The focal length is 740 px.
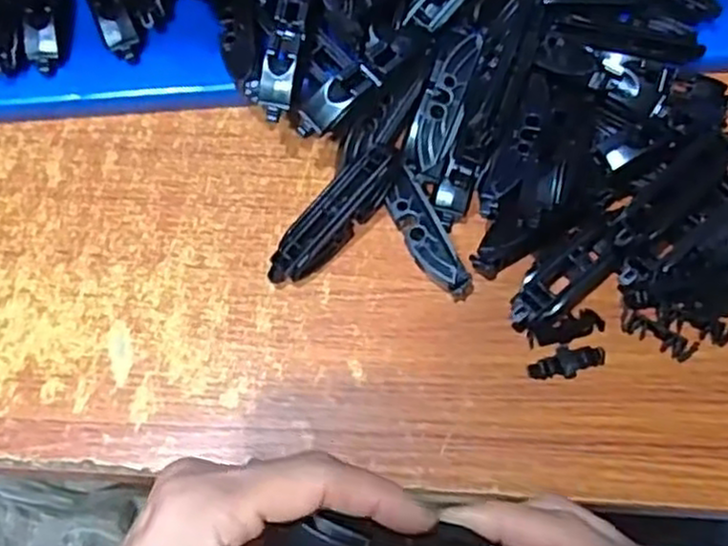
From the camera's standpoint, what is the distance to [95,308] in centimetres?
34.4

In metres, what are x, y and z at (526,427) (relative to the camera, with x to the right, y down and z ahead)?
(0.072, 0.068, 0.329)

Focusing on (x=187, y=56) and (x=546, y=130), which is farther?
(x=187, y=56)

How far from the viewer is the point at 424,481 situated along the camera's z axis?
1.043ft

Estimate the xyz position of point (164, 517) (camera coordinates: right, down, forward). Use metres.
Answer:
(-0.054, 0.066, 0.207)

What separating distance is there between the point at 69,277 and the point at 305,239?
11.2 cm

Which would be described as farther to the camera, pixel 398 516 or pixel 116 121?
pixel 116 121

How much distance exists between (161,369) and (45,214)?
0.101 m

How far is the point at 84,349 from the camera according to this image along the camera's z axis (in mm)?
336

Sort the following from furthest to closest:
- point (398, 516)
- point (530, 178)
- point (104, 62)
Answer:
point (104, 62) → point (530, 178) → point (398, 516)

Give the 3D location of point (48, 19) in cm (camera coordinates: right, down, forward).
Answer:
(-15.7, -12.6, 36.3)

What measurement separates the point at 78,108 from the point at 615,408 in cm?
29.8

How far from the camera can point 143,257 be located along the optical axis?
0.354 m

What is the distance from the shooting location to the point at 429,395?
33.2cm

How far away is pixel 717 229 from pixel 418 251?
14.0 centimetres

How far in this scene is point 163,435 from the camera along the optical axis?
12.74 inches

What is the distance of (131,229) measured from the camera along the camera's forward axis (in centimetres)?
35.9

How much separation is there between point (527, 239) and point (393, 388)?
9.3cm

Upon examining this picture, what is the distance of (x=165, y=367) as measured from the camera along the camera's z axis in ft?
1.097

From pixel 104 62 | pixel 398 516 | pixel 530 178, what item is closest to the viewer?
pixel 398 516

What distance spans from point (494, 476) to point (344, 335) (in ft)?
0.294

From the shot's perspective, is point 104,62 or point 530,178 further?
point 104,62

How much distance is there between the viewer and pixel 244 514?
21.1 centimetres
